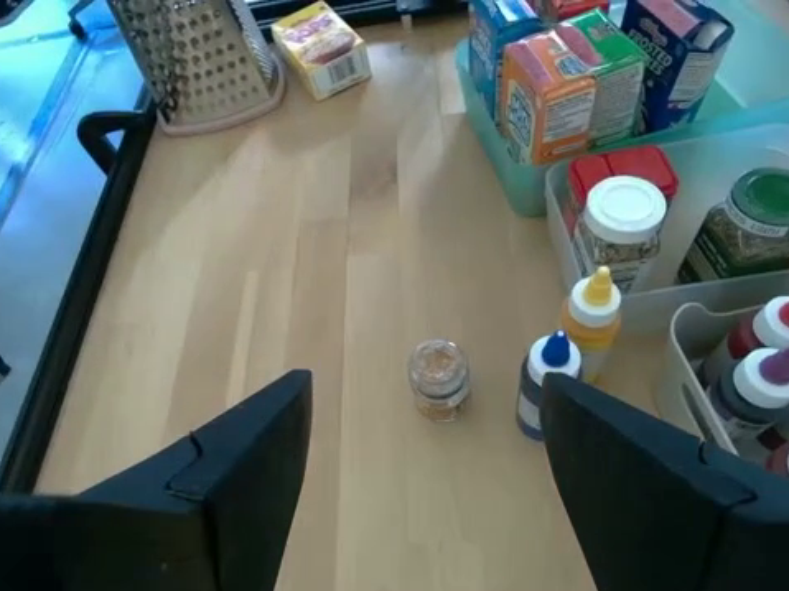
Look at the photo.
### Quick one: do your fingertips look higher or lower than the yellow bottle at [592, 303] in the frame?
Lower.

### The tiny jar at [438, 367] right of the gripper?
Yes.

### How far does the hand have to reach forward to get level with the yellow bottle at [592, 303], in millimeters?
187

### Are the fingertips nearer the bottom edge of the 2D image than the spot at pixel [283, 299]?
Yes.

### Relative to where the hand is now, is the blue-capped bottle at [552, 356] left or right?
right

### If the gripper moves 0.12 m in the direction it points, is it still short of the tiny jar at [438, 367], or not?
Yes.

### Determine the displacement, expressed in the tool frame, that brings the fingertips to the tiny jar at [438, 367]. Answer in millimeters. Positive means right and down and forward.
(30, 101, 210)

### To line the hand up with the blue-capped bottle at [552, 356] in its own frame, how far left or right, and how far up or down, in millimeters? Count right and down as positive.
(83, 69)

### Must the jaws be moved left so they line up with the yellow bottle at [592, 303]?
No.

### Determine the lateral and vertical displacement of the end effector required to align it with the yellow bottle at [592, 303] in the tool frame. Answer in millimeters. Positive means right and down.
(112, 49)

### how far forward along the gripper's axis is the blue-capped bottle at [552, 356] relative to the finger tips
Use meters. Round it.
0.16

